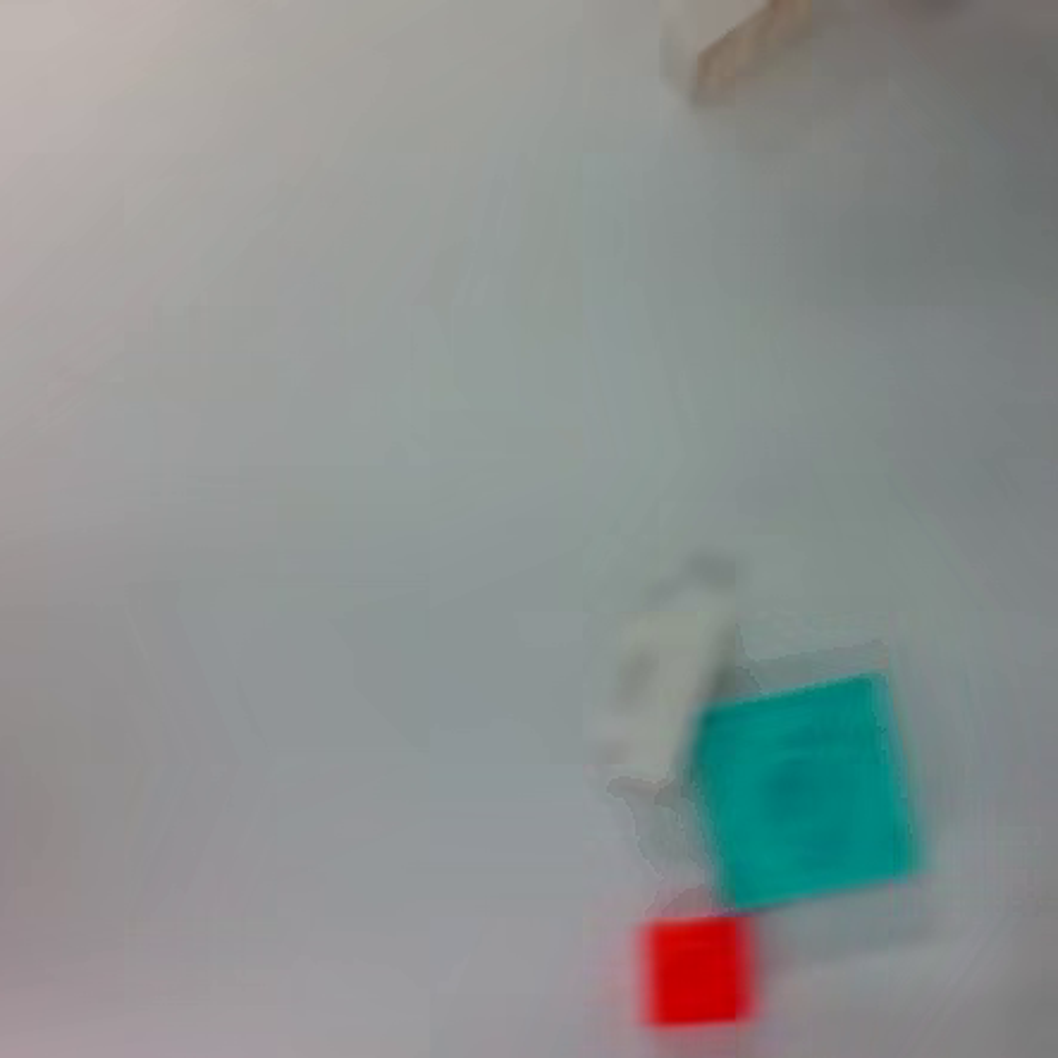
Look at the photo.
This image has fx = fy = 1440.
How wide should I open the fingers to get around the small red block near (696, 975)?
0.018 metres
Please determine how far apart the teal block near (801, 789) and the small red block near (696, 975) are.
0.034 metres
